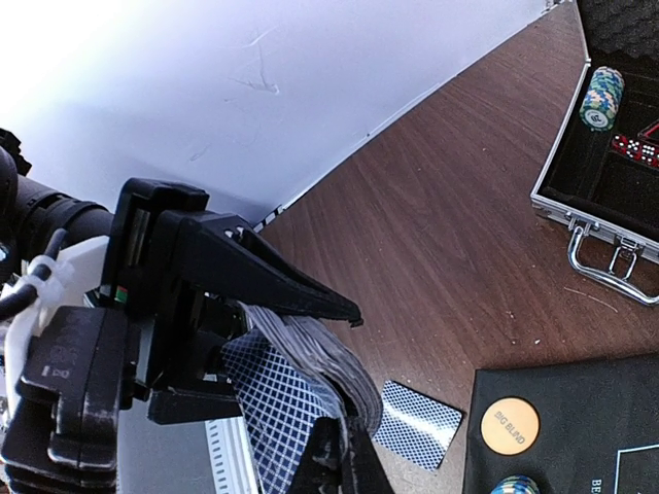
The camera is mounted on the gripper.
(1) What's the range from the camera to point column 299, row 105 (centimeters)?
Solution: The camera is 51 centimeters from point column 299, row 105.
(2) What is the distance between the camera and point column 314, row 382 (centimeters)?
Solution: 10 centimeters from the camera.
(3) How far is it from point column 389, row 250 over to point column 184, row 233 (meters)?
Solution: Close to 0.31 meters.
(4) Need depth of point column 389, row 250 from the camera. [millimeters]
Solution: Somewhere near 399 millimeters.
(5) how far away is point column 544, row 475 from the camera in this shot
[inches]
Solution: Roughly 8 inches from the viewpoint.
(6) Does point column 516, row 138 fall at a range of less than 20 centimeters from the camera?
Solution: No
